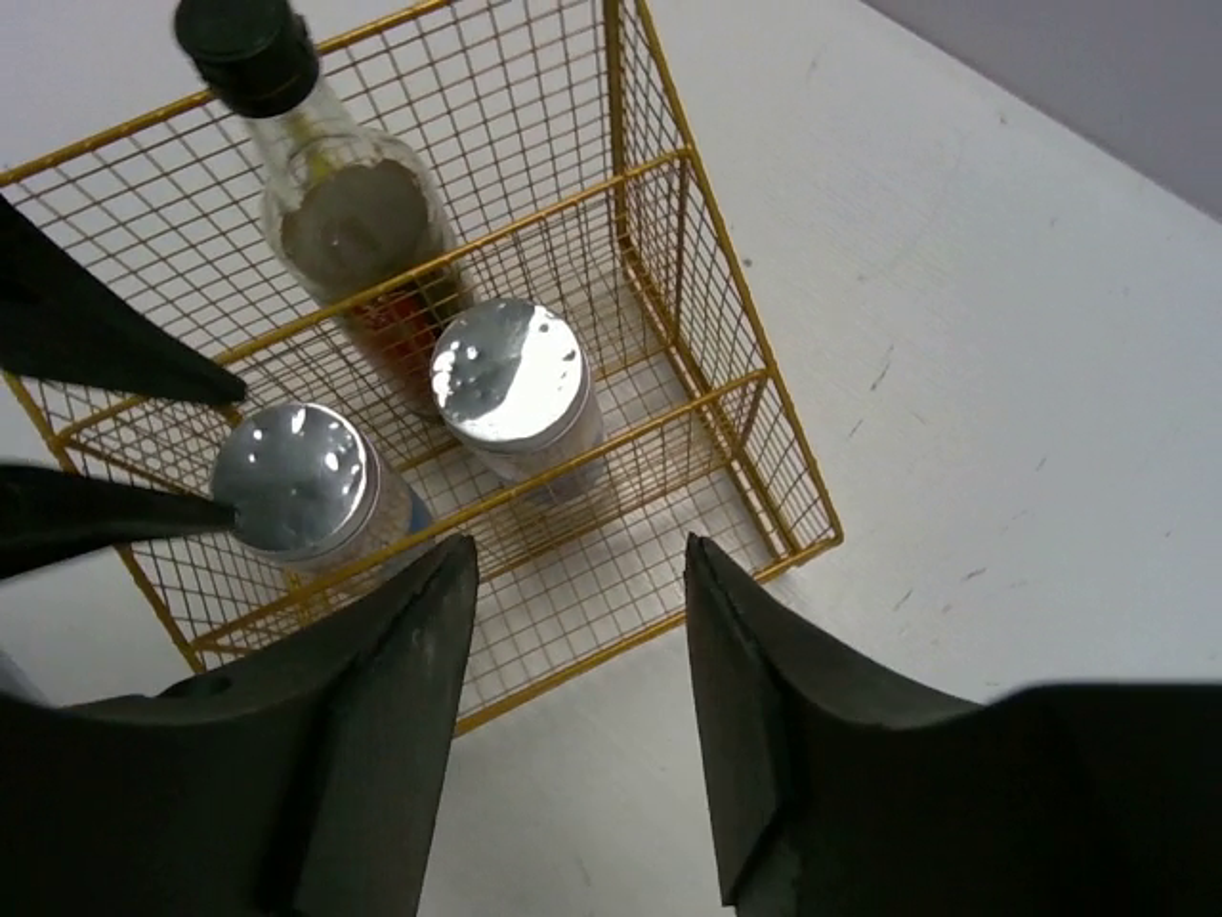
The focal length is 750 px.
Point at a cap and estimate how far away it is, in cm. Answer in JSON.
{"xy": [252, 52], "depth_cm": 19.1}
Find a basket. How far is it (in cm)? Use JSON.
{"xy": [592, 564], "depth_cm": 43.8}
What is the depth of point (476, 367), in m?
0.277
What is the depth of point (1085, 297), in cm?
46.6
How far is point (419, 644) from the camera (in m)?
0.101
